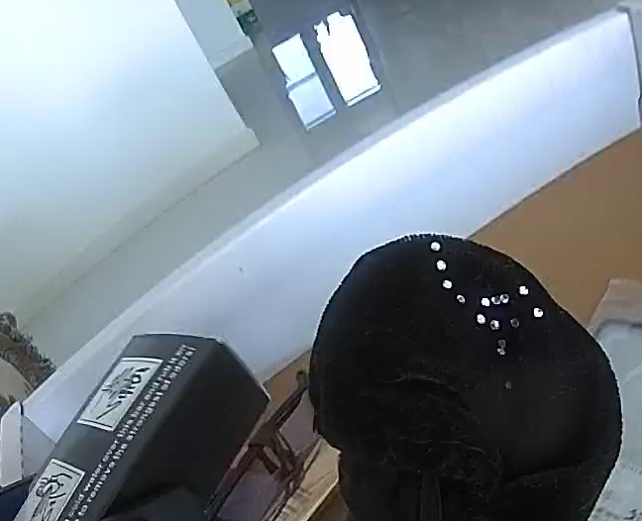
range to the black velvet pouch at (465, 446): 0.10 meters
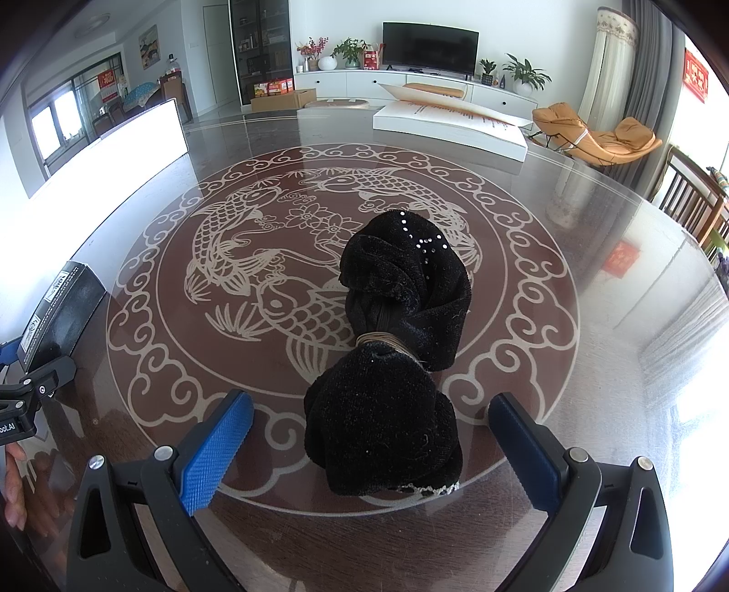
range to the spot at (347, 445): 0.08 meters
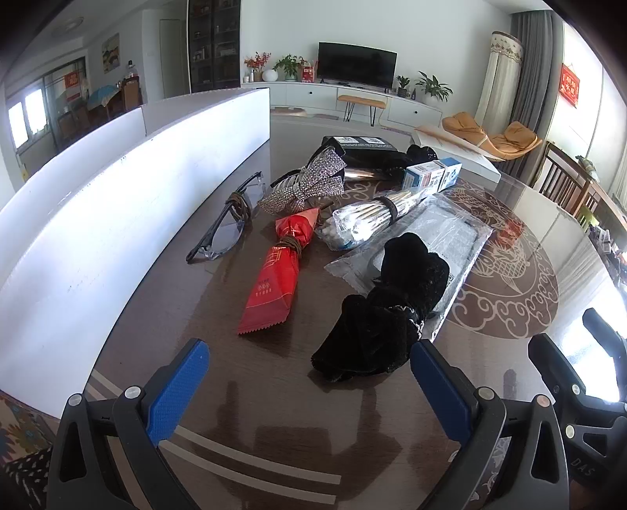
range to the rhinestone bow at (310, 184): 0.19 meters
